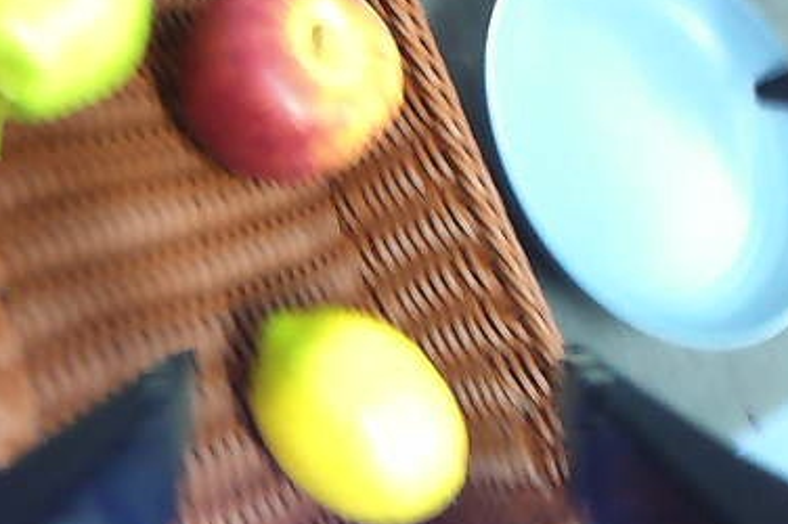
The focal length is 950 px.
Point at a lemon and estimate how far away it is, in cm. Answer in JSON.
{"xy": [357, 418], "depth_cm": 28.5}
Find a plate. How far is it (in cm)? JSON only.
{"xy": [659, 135], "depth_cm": 50.3}
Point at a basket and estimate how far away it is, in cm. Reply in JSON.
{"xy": [70, 294], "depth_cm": 31.2}
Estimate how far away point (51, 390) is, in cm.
29.8
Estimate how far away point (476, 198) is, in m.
0.341
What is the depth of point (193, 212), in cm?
34.4
